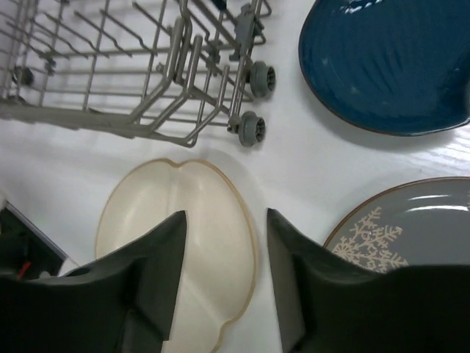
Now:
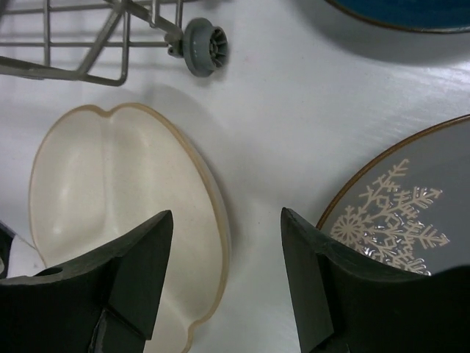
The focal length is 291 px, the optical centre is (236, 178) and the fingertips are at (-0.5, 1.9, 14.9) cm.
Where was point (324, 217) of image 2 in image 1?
[326, 243]
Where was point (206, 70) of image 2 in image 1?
[251, 142]
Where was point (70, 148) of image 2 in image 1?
[142, 187]
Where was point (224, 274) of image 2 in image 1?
[251, 290]
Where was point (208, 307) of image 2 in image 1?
[237, 312]
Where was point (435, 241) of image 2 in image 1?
[401, 264]
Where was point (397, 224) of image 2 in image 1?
[375, 252]
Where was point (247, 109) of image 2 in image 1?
[275, 170]
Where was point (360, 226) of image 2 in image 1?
[350, 252]
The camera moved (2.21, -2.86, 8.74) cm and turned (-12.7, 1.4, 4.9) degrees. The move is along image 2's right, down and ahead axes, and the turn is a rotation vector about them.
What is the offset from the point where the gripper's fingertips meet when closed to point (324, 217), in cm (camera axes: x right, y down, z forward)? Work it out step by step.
Match in image 1: (326, 243)
Lens distortion: small
Without the rotation = (326, 243) rotated by (12.7, -1.4, -4.9) degrees = (319, 170)
Parallax in y = 170 - 217 = -47 px
Pixels from centre = 170 - 178 = -8 px
Depth = (focal length * move down - pixels from centre * move ahead) / parallax = (291 * (-2.86) - (-8) * 8.74) / (-47) = (-832.26 - (-69.92)) / (-47) = -762.34 / (-47) = 16.2 cm
Right of the camera = (x - centre x) * depth / focal length = (324 - 236) * 16.2 / 291 = 4.9 cm
Down from the camera = (y - centre y) * depth / focal length = (217 - 178) * 16.2 / 291 = 2.2 cm
From the fingertips = (right, down, depth) - fingertips = (4.9, 2.2, 16.2) - (-0.5, 1.9, 14.9) = (5.4, 0.3, 1.3) cm
Would the fingertips close on that exact spot? no
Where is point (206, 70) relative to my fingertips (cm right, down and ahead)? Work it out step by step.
Match in image 1: (251, 142)
Lens distortion: small
Without the rotation = (251, 142) rotated by (12.7, -1.4, -4.9) degrees = (238, 73)
Parallax in x = 238 - 206 = 32 px
Pixels from centre = 238 - 236 = 2 px
Depth = (focal length * move right - pixels from centre * move ahead) / parallax = (291 * 2.21 - 2 * 8.74) / 32 = (643.11 - 17.48) / 32 = 625.63 / 32 = 19.6 cm
Right of the camera = (x - centre x) * depth / focal length = (206 - 236) * 19.6 / 291 = -2.0 cm
Down from the camera = (y - centre y) * depth / focal length = (70 - 178) * 19.6 / 291 = -7.3 cm
From the fingertips = (right, down, depth) - fingertips = (-2.0, -7.3, 19.6) - (-0.5, 1.9, 14.9) = (-1.5, -9.2, 4.7) cm
Would the fingertips close on that exact spot? no
